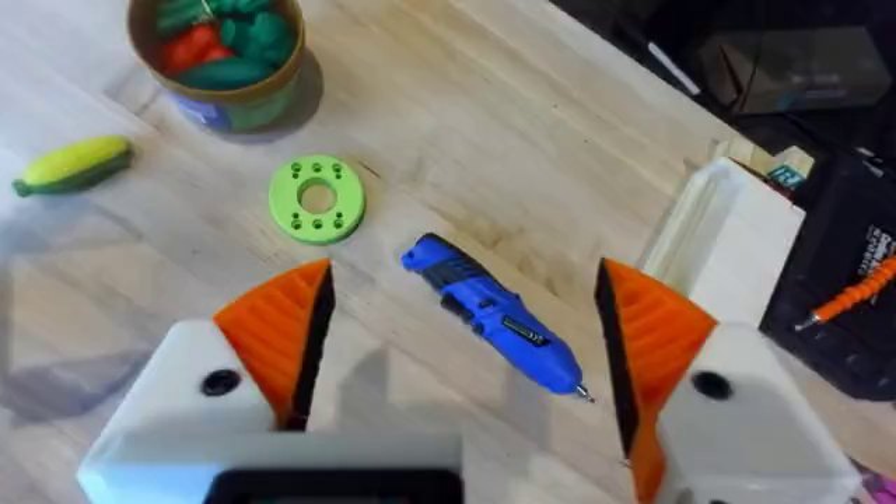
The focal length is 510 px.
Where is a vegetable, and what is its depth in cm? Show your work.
Position in the image: (73, 165)
Edges: (65, 145), (81, 190)
Size in the image = √((81 − 65)² + (190 − 145)²) = 48 px
Physical size ≈ 4.1 cm
Depth = focal length × physical size ÷ size in the image = 510 × 4.1 ÷ 48 = 43.6 cm
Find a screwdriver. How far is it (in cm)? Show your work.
Position in the image: (489, 315)
Edges: (486, 341), (520, 300)
Size in the image = √((520 − 486)² + (341 − 300)²) = 53 px
Physical size ≈ 5.0 cm
Depth = focal length × physical size ÷ size in the image = 510 × 5.0 ÷ 53 = 48.1 cm
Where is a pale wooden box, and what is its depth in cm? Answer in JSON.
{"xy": [728, 240], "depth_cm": 53.1}
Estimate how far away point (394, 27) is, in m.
0.58
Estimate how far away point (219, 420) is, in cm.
10.7
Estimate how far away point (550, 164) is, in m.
0.57
